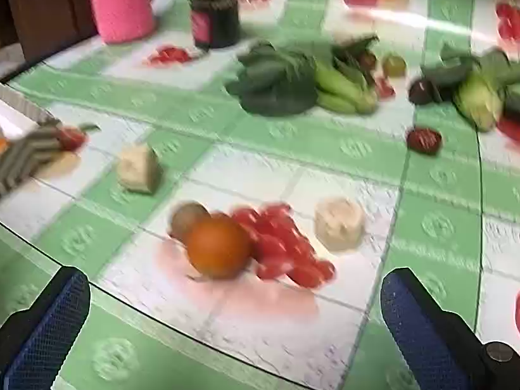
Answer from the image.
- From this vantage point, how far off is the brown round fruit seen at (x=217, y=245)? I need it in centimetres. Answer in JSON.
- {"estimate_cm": 17.6}
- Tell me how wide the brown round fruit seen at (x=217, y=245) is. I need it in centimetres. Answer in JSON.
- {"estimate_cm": 3.2}
